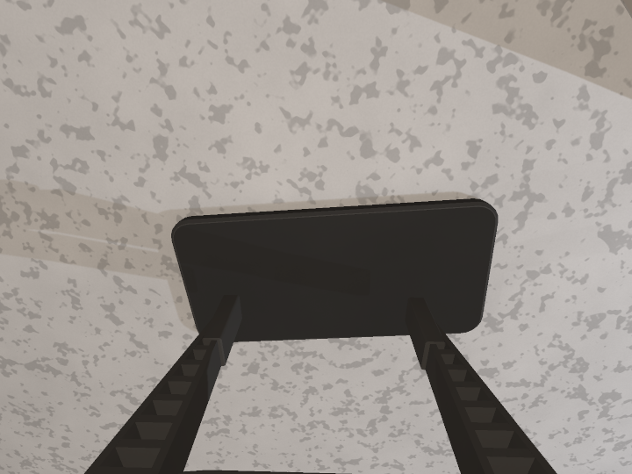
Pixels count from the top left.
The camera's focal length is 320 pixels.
Query: Estimate the distance that separates the spot at x=326, y=111 and the phone at x=340, y=268.
Options: 7 cm | 4 cm
Result: 7 cm
Query: Could you estimate how far the spot at x=574, y=86 is from the camera?
Options: 2 cm | 8 cm | 13 cm | 4 cm
Result: 13 cm
Query: What's the distance to the phone at x=340, y=268 from the camera position?
Options: 16 cm | 9 cm | 5 cm | 29 cm
Result: 16 cm
Query: Measured from the camera, is the spot at x=326, y=111 farther than the spot at x=93, y=303?
Options: Yes | No
Result: No
Query: Let me check the distance from the spot at x=537, y=224 to the spot at x=183, y=25.
Options: 18 cm | 38 cm | 26 cm | 54 cm
Result: 18 cm
Query: The spot at x=593, y=50 is how far from the camera?
Options: 13 cm | 59 cm | 28 cm
Result: 13 cm
Query: I want to know how far the spot at x=583, y=82 is from the camera.
Options: 52 cm | 7 cm | 13 cm | 26 cm
Result: 13 cm
Query: Let me know the depth of the spot at x=537, y=224.
Options: 8 cm | 4 cm | 16 cm
Result: 16 cm
